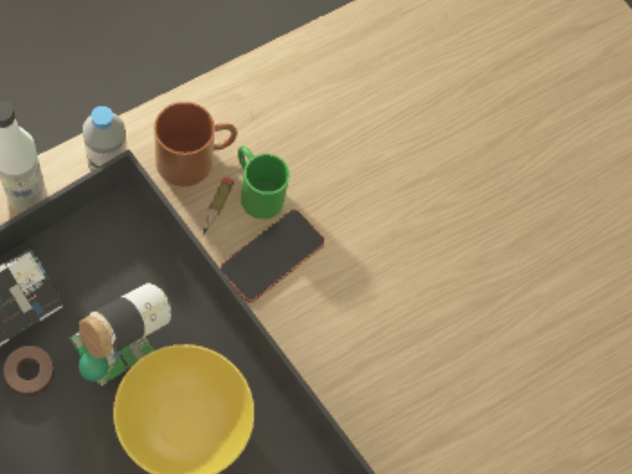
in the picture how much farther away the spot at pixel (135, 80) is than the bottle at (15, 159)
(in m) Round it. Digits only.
1.3
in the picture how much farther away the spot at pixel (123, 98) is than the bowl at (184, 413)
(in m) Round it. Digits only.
1.3
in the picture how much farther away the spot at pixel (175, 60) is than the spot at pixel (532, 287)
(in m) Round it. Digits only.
1.2
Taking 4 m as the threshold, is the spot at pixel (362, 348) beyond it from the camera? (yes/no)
No.
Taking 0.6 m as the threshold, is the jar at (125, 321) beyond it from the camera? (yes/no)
Yes.
